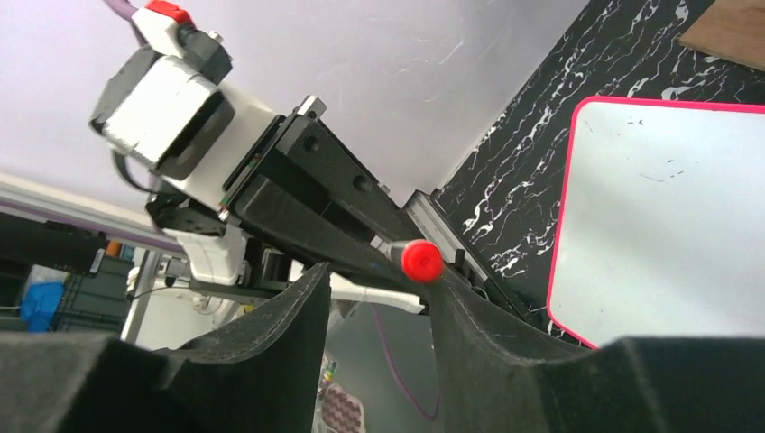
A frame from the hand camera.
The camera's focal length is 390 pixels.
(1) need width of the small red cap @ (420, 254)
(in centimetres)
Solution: 1.3 centimetres.
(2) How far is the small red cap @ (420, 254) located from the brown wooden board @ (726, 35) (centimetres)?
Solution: 62.1 centimetres.
